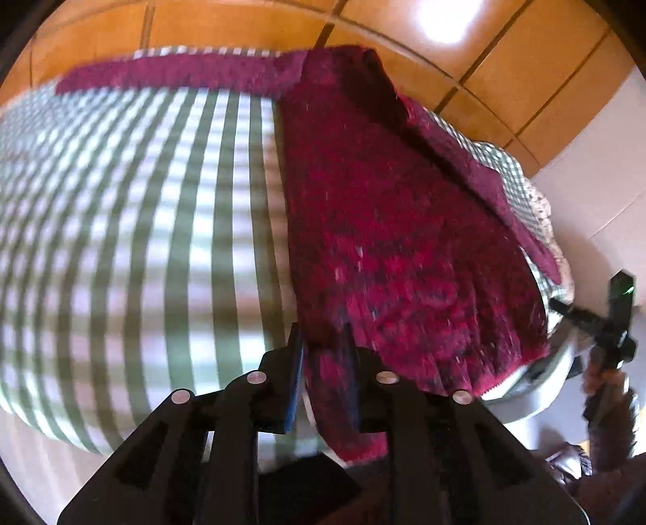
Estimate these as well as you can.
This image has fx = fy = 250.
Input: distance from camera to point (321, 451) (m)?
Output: about 0.121 m
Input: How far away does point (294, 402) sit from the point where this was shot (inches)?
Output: about 2.9 in
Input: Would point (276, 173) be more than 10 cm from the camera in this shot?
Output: yes
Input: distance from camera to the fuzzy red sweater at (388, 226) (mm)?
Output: about 194 mm
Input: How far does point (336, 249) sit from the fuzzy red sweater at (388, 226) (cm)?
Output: about 5.7 cm
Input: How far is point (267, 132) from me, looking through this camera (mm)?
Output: about 233 mm
